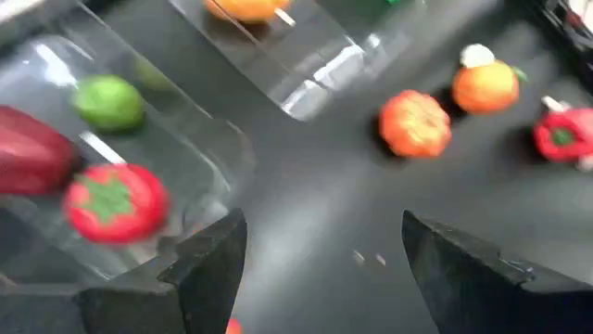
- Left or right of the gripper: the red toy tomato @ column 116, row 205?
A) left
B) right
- A)
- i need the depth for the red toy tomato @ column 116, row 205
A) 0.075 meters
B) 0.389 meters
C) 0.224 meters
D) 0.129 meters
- C)
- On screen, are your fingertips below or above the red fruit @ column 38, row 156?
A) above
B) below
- B)
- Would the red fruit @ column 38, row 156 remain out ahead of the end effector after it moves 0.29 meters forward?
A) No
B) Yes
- A)
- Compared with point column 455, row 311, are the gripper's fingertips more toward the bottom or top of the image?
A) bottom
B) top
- B)
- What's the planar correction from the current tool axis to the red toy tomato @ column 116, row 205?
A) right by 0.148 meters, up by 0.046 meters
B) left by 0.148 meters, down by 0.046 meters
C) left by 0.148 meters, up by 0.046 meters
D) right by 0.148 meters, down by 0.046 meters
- B)
